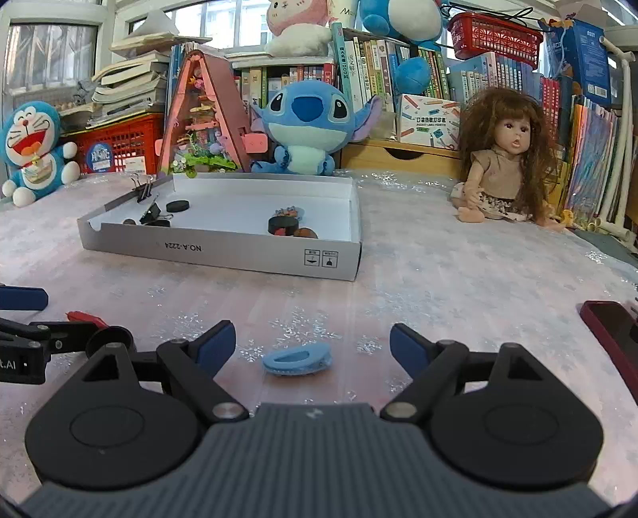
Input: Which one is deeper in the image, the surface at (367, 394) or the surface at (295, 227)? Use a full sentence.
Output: Between the surface at (367, 394) and the surface at (295, 227), the one that lies farther from the camera is the surface at (295, 227).
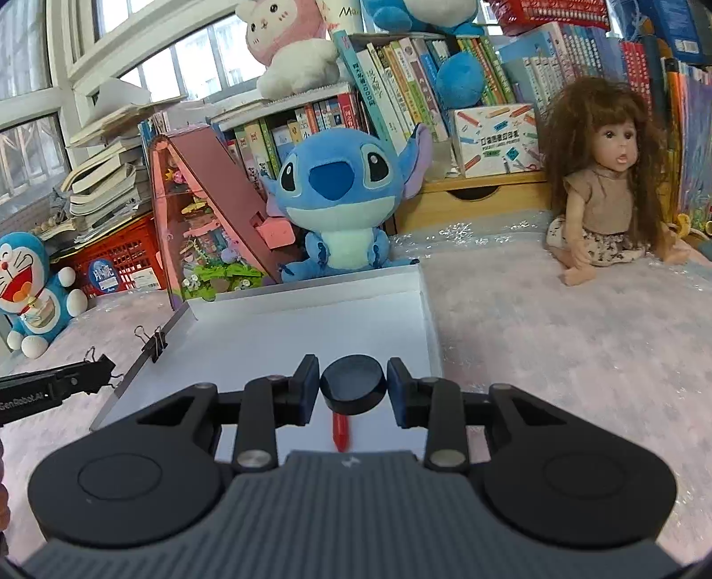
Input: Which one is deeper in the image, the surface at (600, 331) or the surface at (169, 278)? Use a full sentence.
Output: Between the surface at (600, 331) and the surface at (169, 278), the one that lies farther from the camera is the surface at (169, 278).
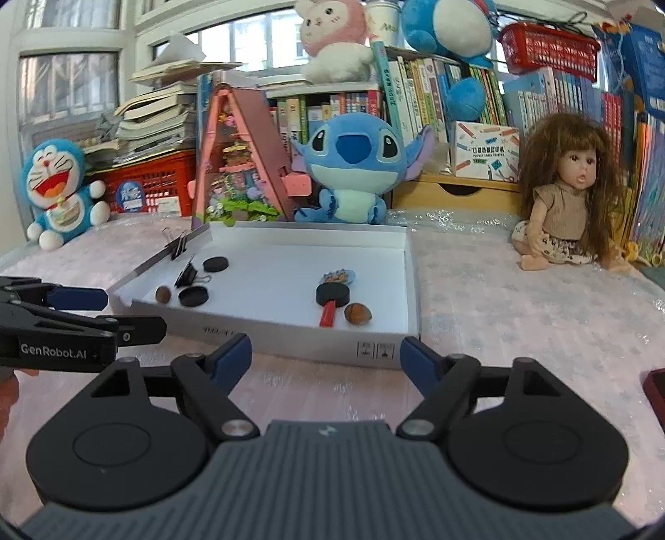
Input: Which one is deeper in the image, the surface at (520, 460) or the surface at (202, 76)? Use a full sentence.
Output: Between the surface at (520, 460) and the surface at (202, 76), the one that lies farther from the camera is the surface at (202, 76).
